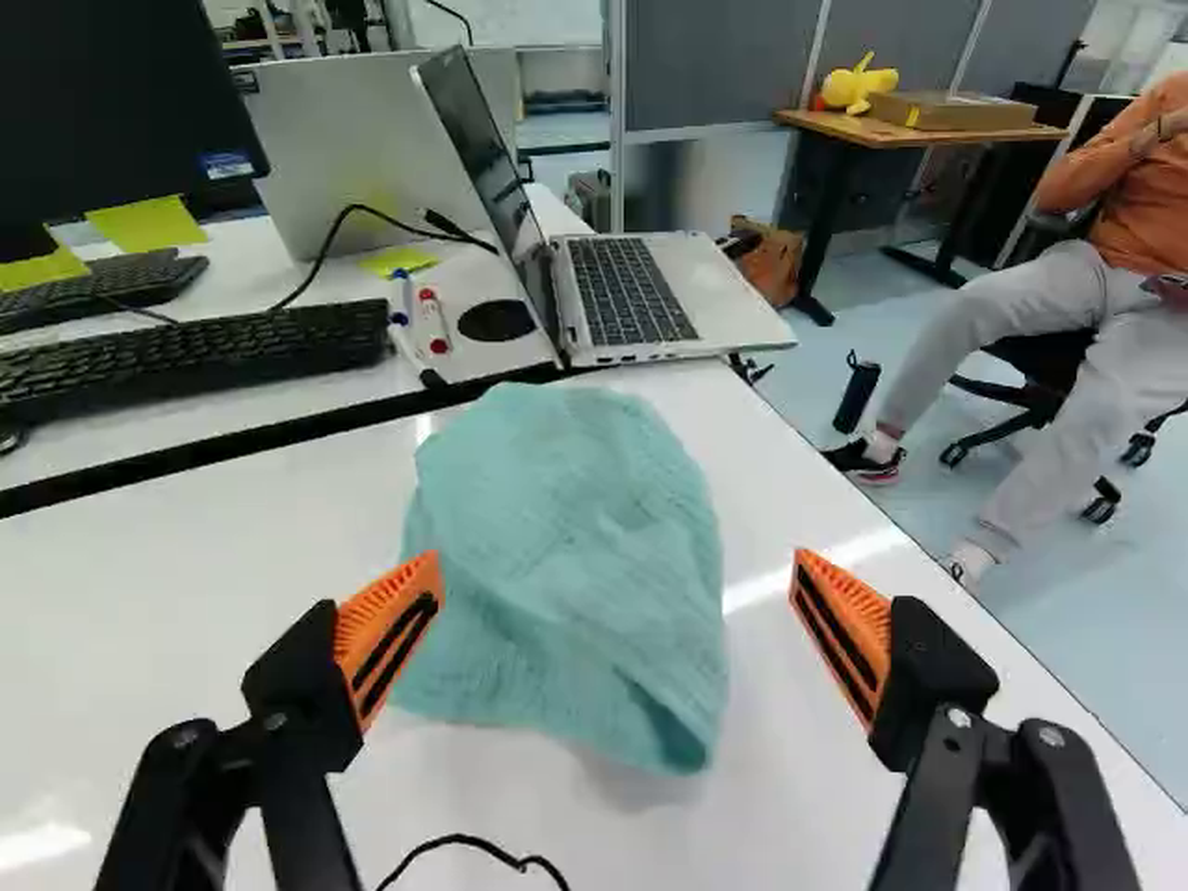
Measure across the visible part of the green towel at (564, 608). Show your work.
True span ≈ 20.5 cm
Opposite edges: (558, 735), (576, 389)
Apparent span = √((576 - 558)² + (735 - 389)²) = 346 px
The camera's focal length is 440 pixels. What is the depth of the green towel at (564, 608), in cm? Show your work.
Distance = focal length × true span / apparent span = 440 × 20.5 / 346 = 26.1 cm
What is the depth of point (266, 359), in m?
0.387
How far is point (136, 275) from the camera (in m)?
0.524
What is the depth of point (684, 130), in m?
1.826
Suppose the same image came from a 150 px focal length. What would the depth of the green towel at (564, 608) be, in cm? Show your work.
Distance = focal length × true span / apparent span = 150 × 20.5 / 346 = 8.9 cm
